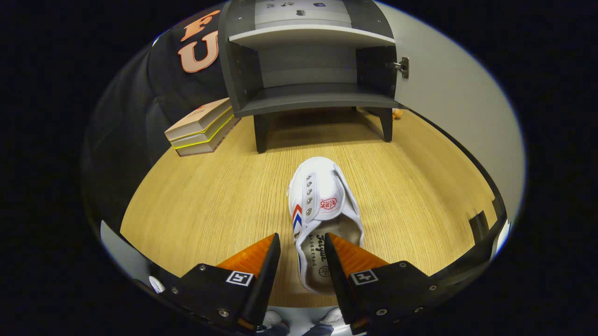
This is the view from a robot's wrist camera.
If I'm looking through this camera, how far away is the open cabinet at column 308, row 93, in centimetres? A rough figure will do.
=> 30 centimetres
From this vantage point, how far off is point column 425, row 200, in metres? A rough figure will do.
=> 0.19 metres
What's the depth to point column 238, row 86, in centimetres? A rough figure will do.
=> 23 centimetres
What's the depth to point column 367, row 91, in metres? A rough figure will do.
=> 0.31 metres
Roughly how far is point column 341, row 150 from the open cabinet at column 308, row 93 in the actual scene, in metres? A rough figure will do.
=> 0.17 metres
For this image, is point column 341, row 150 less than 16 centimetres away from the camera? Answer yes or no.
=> no
